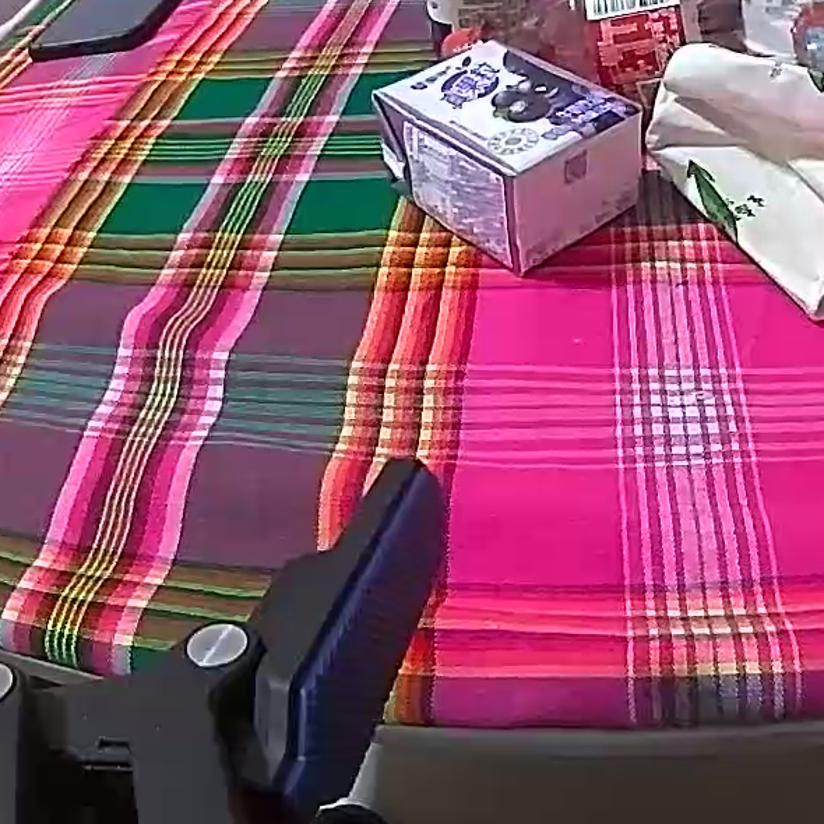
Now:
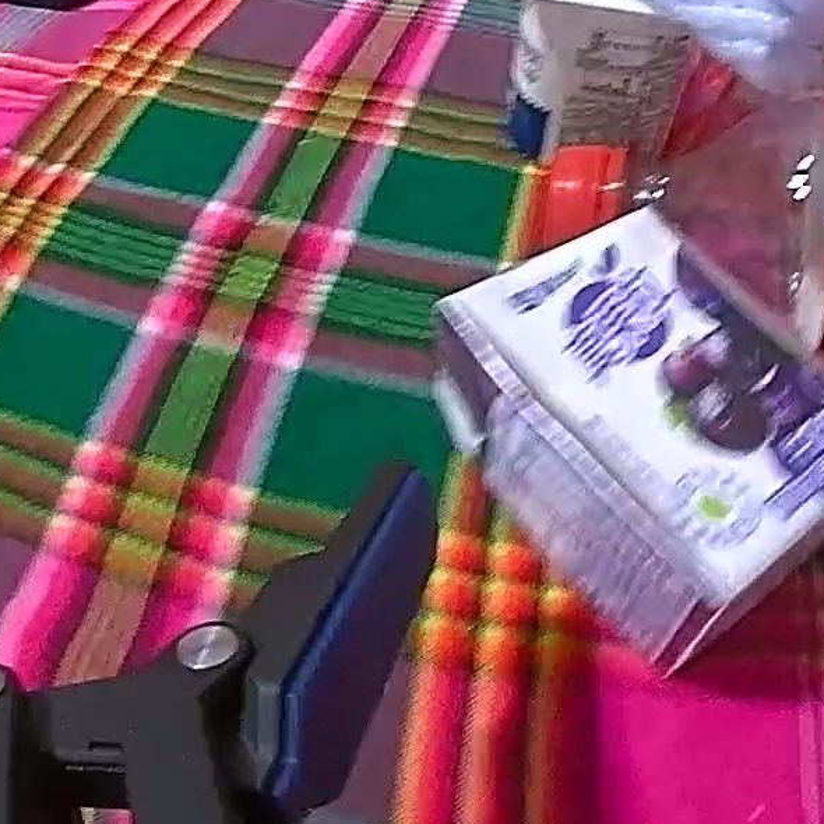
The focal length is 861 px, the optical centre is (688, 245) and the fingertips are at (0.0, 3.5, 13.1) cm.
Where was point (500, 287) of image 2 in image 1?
[406, 84]
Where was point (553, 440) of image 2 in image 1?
[431, 140]
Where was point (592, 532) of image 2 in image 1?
[455, 182]
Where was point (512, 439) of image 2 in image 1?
[414, 152]
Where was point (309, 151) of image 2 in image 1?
[307, 84]
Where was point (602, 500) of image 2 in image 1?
[456, 156]
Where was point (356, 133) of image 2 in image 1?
[336, 70]
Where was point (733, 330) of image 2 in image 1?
[534, 76]
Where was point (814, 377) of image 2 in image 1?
[581, 88]
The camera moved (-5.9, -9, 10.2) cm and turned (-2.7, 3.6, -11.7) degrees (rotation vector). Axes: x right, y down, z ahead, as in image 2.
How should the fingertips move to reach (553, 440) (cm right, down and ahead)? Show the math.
Match in image 1: (431, 140)
Lens distortion: small
With the camera's turn undone = (431, 140) rotated by (2.7, -3.6, 11.7) degrees = (401, 39)
Disparity in y = 39 − 440 = -401 px
Pixels from centre = 39 − 245 = -206 px
Depth = (focal length × move down − pixels from centre × move ahead) / disparity = (861 × (-9) − (-206) × 10.2) / (-401) = (-7749 − (-2101.2)) / (-401) = -5647.8 / (-401) = 14.1 cm
Right of the camera = (x − centre x) × depth / focal length = (553 − 688) × 14.1 / 861 = -2.2 cm
Down from the camera = (y − centre y) × depth / focal length = (440 − 245) × 14.1 / 861 = 3.2 cm
From the fingertips = (right, down, depth) − fingertips = (-2.2, 3.2, 14.1) − (0.0, 3.5, 13.1) = (-2.2, -0.3, 1.0) cm
Would the fingertips close on that exact spot? maybe
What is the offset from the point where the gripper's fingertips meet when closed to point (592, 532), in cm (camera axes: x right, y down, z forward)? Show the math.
Match in image 1: (455, 182)
Lens distortion: small
With the camera's turn undone = (455, 182) rotated by (2.7, -3.6, 11.7) degrees = (417, 87)
Disparity in y = 87 − 532 = -445 px
Pixels from centre = 87 − 245 = -158 px
Depth = (focal length × move down − pixels from centre × move ahead) / disparity = (861 × (-9) − (-158) × 10.2) / (-445) = (-7749 − (-1611.6)) / (-445) = -6137.4 / (-445) = 13.8 cm
Right of the camera ≈ -1.6 cm
Down from the camera ≈ 4.8 cm
From the fingertips = (right, down, depth) − fingertips = (-1.6, 4.8, 13.8) − (0.0, 3.5, 13.1) = (-1.6, 1.3, 0.7) cm
Would the fingertips close on that exact spot? maybe
